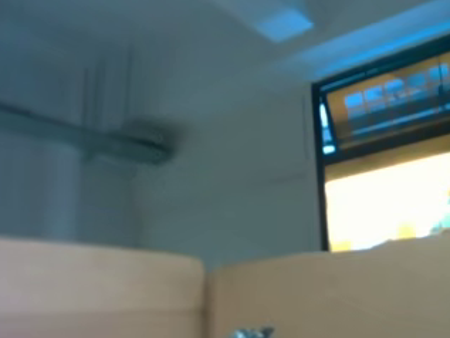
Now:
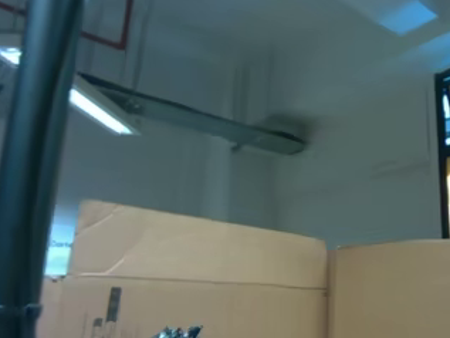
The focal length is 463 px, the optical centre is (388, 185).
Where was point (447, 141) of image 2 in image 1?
[325, 149]
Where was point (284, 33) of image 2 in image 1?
[145, 31]
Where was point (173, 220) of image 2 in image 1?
[15, 247]
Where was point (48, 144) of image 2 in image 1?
out of view
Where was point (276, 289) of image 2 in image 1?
[146, 315]
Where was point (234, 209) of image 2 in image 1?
[86, 226]
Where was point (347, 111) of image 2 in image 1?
[218, 118]
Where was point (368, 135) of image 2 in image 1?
[242, 143]
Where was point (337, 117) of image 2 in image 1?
[207, 124]
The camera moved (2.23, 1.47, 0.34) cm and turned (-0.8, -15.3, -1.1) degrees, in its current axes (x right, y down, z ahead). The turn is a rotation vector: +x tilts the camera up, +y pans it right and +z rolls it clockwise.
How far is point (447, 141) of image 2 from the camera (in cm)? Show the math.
Match in image 1: (325, 149)
Lens distortion: small
Without the rotation = (325, 149) rotated by (0.8, 15.3, 1.1) degrees = (450, 142)
Disparity in x = 450 − 447 = 3 px, too small to triangulate
Depth ≈ 321.2 cm
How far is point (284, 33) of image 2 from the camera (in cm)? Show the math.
Match in image 1: (145, 31)
Lens distortion: small
Without the rotation = (145, 31) rotated by (0.8, 15.3, 1.1) degrees = (288, 35)
Disparity in x = 288 − 284 = 4 px, too small to triangulate
Depth ≈ 353.2 cm
